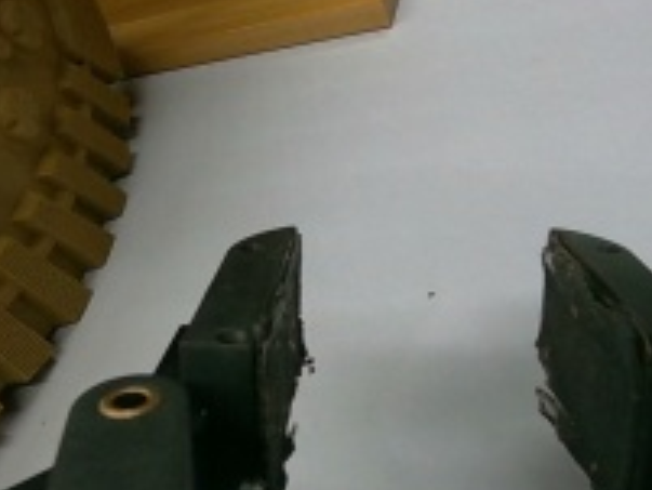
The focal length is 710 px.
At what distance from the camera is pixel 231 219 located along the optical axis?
0.183 m

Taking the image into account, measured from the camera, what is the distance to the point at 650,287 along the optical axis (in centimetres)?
7.5

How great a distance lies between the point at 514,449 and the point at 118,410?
0.240 feet

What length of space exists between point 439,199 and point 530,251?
0.088 feet

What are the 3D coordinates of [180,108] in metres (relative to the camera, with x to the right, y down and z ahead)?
(-0.046, -0.043, 0.224)

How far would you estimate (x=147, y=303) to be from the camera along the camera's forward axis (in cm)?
17.7

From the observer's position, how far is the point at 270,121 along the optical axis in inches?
7.95

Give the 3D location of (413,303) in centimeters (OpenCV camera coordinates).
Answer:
(1.8, 1.2, 14.5)

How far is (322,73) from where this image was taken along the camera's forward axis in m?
0.207

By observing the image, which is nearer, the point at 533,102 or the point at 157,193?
the point at 533,102

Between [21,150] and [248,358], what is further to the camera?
[21,150]

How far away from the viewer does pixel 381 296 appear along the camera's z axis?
0.489ft

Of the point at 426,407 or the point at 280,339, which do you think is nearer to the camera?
the point at 280,339

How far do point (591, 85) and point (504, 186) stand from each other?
3.4 cm

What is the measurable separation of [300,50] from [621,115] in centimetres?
10.4

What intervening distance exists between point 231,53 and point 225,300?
0.530ft

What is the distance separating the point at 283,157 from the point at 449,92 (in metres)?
0.047

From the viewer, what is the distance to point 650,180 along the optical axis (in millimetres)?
140

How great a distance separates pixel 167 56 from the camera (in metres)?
0.236

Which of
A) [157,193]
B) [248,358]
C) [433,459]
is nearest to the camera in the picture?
[248,358]

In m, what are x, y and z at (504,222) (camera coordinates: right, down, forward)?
(0.038, -0.005, 0.148)

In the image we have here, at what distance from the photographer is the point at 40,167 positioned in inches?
6.99

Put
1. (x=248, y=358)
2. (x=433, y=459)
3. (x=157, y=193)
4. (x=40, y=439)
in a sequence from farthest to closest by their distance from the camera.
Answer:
(x=157, y=193) > (x=40, y=439) > (x=433, y=459) > (x=248, y=358)
